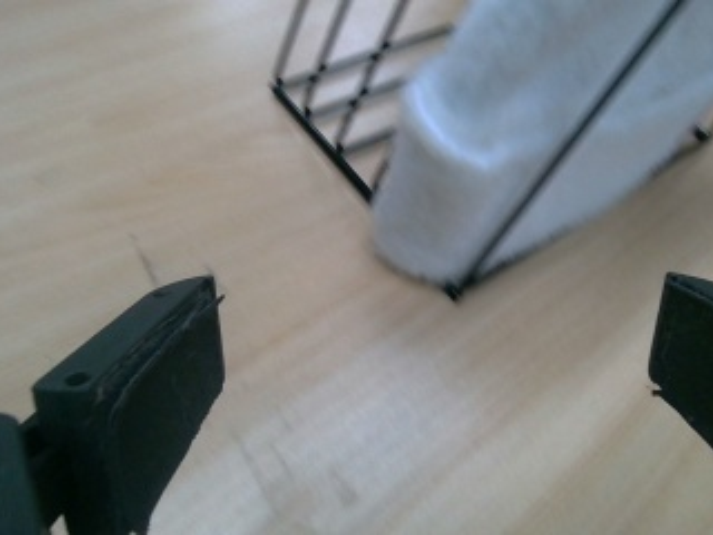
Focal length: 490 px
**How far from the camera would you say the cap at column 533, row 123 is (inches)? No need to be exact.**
6

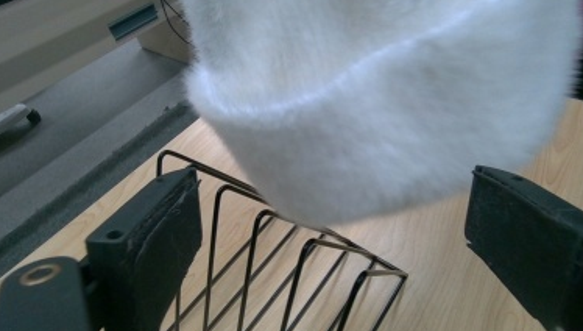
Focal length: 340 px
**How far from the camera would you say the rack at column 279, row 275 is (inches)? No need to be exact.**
14

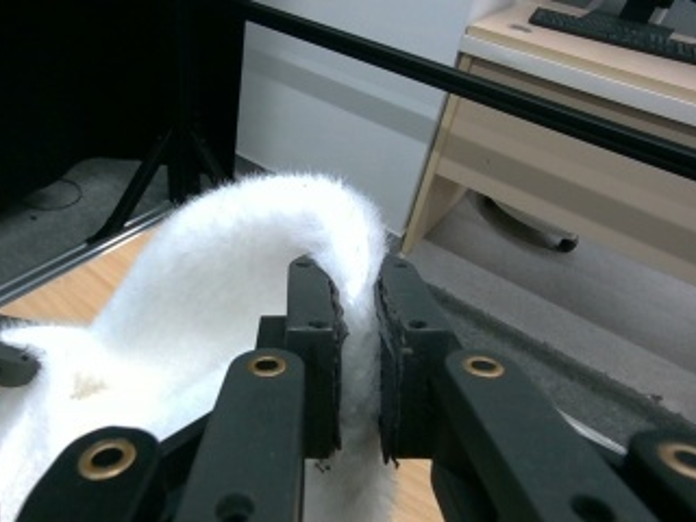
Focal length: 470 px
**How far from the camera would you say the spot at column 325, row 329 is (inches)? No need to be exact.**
3

